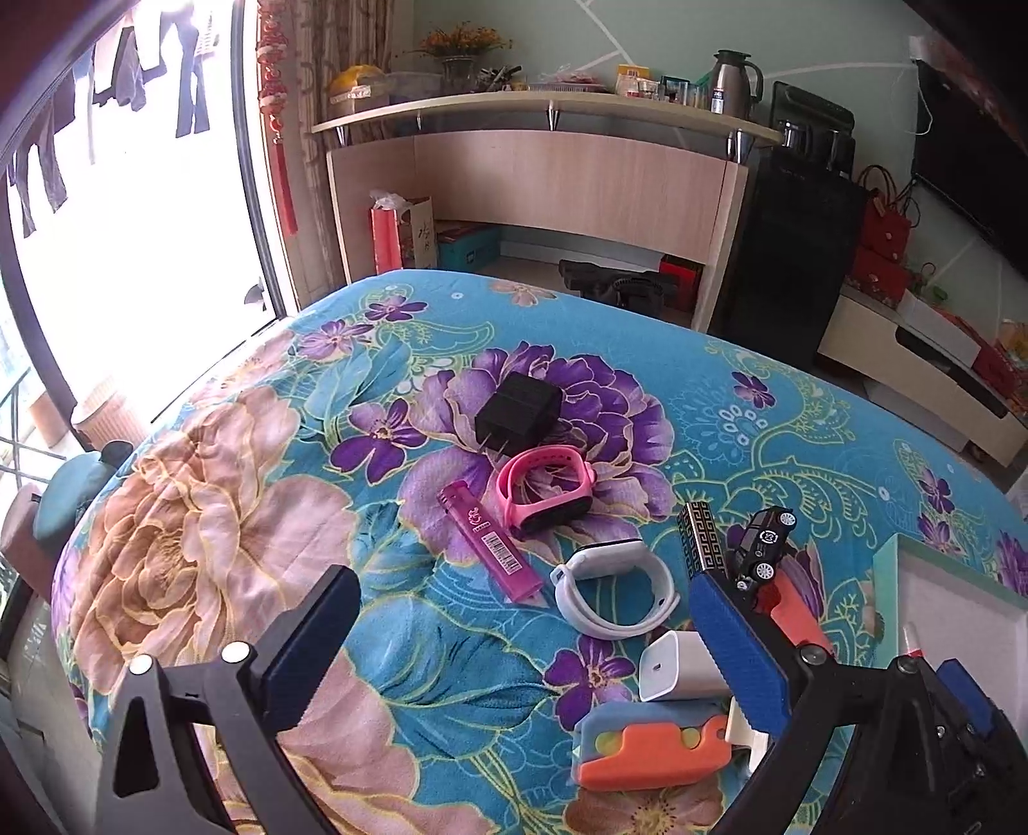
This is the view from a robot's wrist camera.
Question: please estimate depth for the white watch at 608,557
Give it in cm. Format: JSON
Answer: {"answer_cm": 17.6}

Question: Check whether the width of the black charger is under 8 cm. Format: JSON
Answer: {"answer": true}

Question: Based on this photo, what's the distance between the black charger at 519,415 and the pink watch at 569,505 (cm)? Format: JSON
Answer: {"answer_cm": 6.8}

